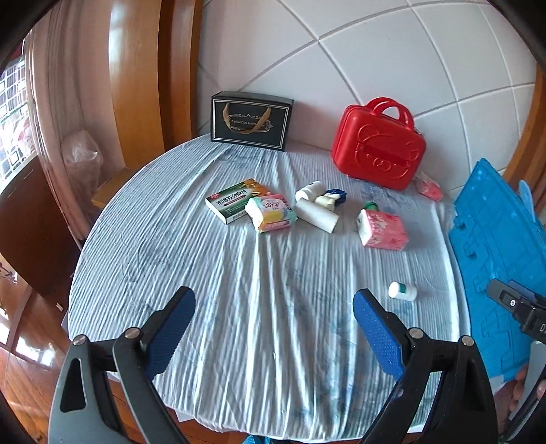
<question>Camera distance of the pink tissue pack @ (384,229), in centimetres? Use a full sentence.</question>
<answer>In this image, the depth of the pink tissue pack @ (384,229) is roughly 43.8 centimetres.</answer>
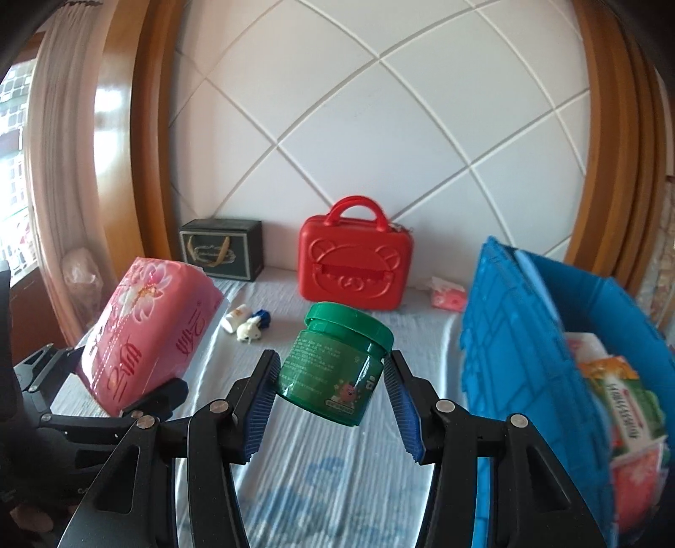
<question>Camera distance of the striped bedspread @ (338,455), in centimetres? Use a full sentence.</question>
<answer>In this image, the depth of the striped bedspread @ (338,455) is roughly 36.9 centimetres.</answer>
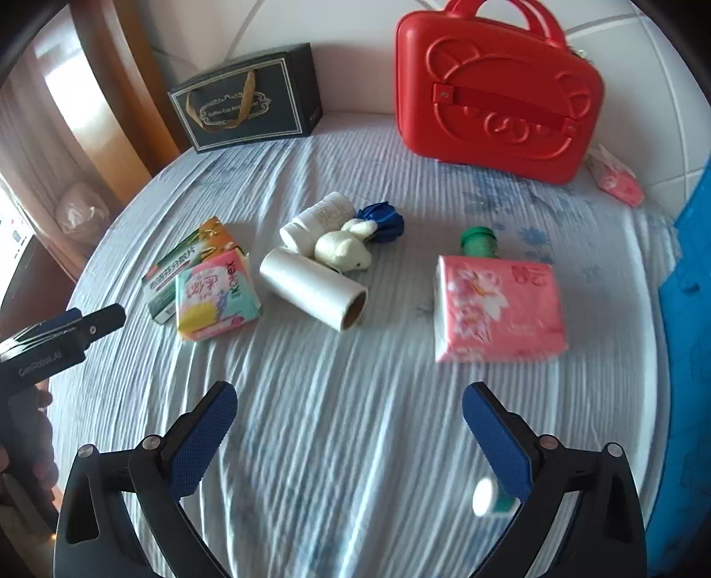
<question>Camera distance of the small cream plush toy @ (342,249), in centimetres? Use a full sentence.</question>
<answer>In this image, the depth of the small cream plush toy @ (342,249) is roughly 24.0 centimetres.</answer>
